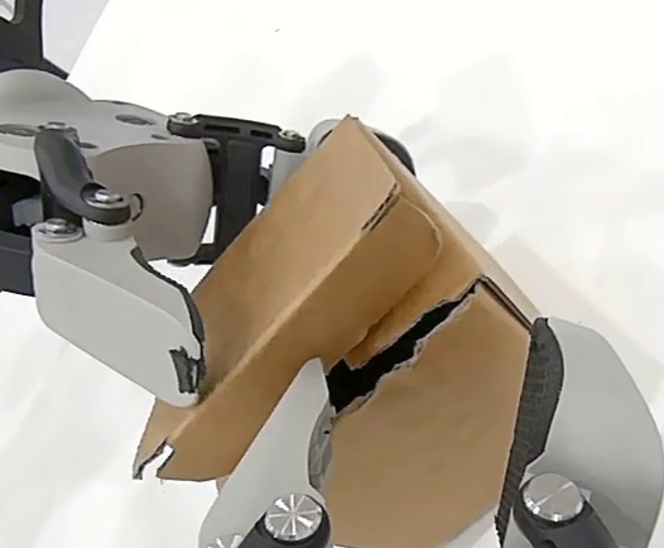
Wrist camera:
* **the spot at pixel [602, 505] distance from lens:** 8.1 cm
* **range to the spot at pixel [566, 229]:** 20.1 cm
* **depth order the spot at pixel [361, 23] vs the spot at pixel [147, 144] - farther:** the spot at pixel [361, 23]
